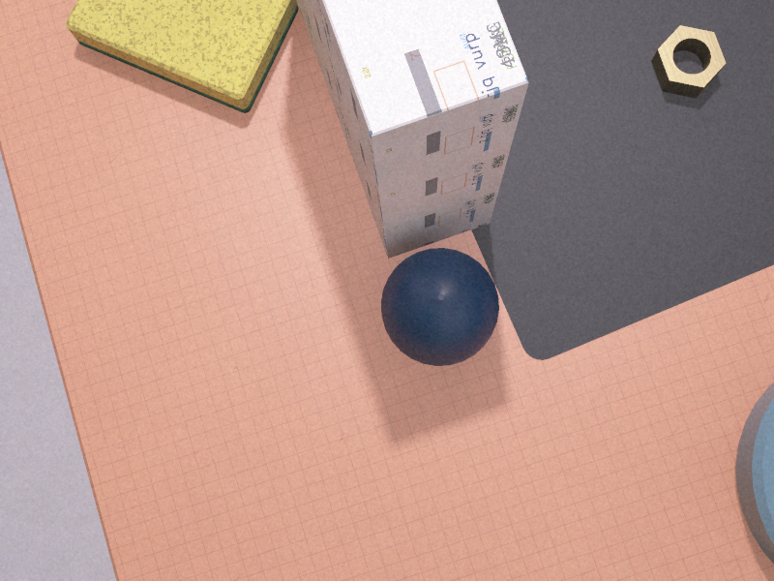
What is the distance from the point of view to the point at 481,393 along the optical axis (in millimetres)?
568

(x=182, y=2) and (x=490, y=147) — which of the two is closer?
(x=490, y=147)

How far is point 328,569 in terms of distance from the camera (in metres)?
0.555

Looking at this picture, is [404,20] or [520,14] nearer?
[404,20]

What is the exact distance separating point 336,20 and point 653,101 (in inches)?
10.57

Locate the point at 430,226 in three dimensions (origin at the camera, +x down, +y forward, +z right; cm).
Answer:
(-3.2, 53.9, 2.2)

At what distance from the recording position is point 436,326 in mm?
518

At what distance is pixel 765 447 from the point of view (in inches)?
20.65

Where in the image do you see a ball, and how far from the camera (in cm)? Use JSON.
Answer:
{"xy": [439, 306], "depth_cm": 51.6}

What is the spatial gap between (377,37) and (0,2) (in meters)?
0.329

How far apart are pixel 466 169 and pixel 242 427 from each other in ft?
0.651

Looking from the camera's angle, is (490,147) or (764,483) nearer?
(490,147)

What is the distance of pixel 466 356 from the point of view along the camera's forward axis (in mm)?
536

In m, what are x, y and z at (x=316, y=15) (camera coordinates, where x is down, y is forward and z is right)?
(-0.116, 0.454, -0.030)

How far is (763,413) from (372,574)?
0.699 feet

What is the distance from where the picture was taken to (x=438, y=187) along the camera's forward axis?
47.2 cm

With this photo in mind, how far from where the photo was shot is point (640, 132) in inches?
23.21

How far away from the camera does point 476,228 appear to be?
58.2cm
